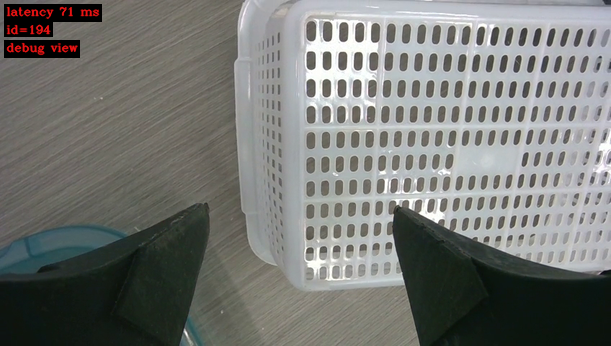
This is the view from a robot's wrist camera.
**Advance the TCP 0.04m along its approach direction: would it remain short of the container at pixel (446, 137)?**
Yes

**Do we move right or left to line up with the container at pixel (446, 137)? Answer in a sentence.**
The answer is right.

